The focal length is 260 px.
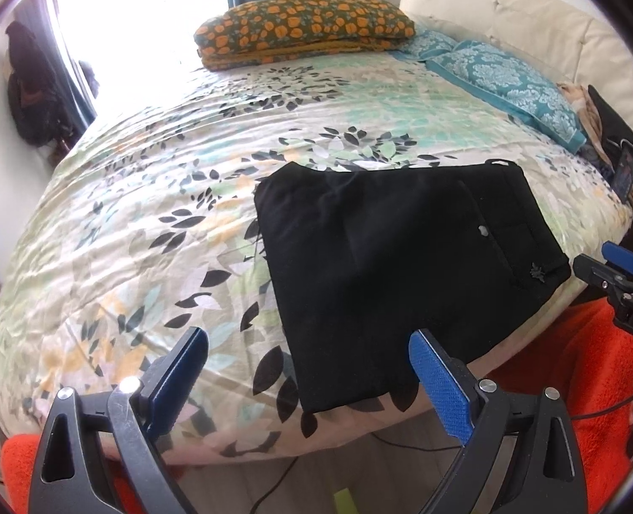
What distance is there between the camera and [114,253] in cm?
28.5

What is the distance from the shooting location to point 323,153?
0.392 metres

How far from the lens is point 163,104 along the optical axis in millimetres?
657

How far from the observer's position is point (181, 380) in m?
0.078

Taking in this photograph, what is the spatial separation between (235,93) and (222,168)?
0.415 metres

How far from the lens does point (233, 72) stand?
2.587ft

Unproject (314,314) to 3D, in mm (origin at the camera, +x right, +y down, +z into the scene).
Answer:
(-1, 41, 183)

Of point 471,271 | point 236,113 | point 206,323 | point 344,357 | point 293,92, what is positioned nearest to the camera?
point 344,357

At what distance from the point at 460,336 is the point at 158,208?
0.402 metres

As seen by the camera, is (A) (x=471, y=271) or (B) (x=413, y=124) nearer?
(A) (x=471, y=271)

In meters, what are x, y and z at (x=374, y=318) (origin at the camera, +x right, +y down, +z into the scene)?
(0.041, 0.043, 0.178)

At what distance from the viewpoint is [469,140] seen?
1.371 ft

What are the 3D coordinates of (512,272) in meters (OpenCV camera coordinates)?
(0.177, 0.013, 0.186)

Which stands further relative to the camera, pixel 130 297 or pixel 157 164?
pixel 157 164

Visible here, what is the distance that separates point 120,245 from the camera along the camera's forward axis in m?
0.293

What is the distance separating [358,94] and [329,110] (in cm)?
15.0

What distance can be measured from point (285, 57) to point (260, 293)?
41.89 inches

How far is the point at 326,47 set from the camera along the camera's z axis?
849mm

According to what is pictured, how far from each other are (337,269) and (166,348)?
174 millimetres

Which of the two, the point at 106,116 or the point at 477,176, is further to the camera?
the point at 106,116

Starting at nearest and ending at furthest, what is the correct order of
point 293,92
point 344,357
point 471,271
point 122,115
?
1. point 344,357
2. point 471,271
3. point 293,92
4. point 122,115

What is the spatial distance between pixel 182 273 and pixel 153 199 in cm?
17.7

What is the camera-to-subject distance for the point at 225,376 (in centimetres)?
19.3
